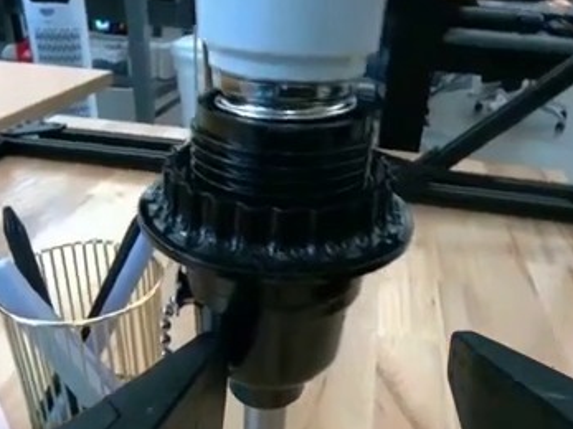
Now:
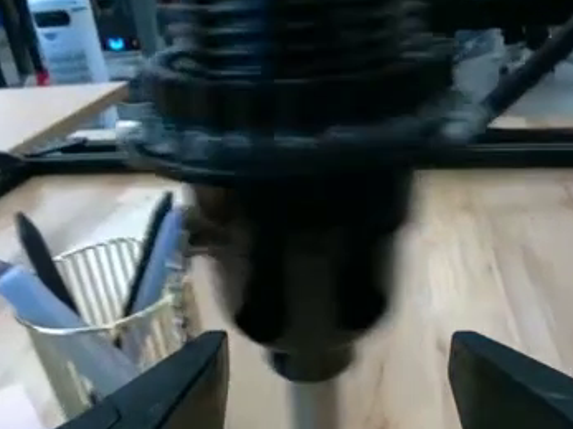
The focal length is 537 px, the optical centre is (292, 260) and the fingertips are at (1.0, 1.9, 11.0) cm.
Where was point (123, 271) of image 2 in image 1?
[96, 270]
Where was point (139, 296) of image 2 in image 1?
[110, 296]
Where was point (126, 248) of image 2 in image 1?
[101, 249]
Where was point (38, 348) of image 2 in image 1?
[9, 333]
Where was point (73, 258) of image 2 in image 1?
[51, 253]
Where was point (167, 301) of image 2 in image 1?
[136, 305]
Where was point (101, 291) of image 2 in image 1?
[74, 286]
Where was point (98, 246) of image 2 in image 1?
[75, 244]
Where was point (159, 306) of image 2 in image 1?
[128, 308]
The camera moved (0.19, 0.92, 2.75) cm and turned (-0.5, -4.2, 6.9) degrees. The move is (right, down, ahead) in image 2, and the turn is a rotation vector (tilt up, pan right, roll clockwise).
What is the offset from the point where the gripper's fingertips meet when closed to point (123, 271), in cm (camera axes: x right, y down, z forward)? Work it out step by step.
Same point in image 1: (96, 270)
Lens distortion: small
Without the rotation = (96, 270) rotated by (0.5, 4.2, -6.9) degrees = (142, 286)
Disparity in x = 142 - 123 = 19 px
Pixels from centre = 142 - 292 = -150 px
Depth = (focal length * move right - pixels from centre * move ahead) / disparity = (537 * 0.19 - (-150) * 2.75) / 19 = (102.03 - (-412.5)) / 19 = 514.53 / 19 = 27.1 cm
Right of the camera = (x - centre x) * depth / focal length = (123 - 292) * 27.1 / 537 = -8.5 cm
Down from the camera = (y - centre y) * depth / focal length = (271 - 260) * 27.1 / 537 = 0.6 cm
From the fingertips = (right, down, depth) - fingertips = (-8.5, 0.6, 27.1) - (1.0, 1.9, 11.0) = (-9.5, -1.3, 16.1) cm
Between the fingers? no
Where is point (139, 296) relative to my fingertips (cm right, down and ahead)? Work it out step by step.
Same point in image 1: (110, 296)
Lens distortion: small
Without the rotation = (110, 296) rotated by (0.5, 4.2, -6.9) degrees = (158, 309)
Disparity in x = 158 - 139 = 19 px
Pixels from centre = 158 - 292 = -134 px
Depth = (focal length * move right - pixels from centre * move ahead) / disparity = (537 * 0.19 - (-134) * 2.75) / 19 = (102.03 - (-368.5)) / 19 = 470.53 / 19 = 24.8 cm
Right of the camera = (x - centre x) * depth / focal length = (139 - 292) * 24.8 / 537 = -7.1 cm
Down from the camera = (y - centre y) * depth / focal length = (296 - 260) * 24.8 / 537 = 1.7 cm
From the fingertips = (right, down, depth) - fingertips = (-7.1, 1.7, 24.8) - (1.0, 1.9, 11.0) = (-8.1, -0.2, 13.8) cm
Between the fingers? no
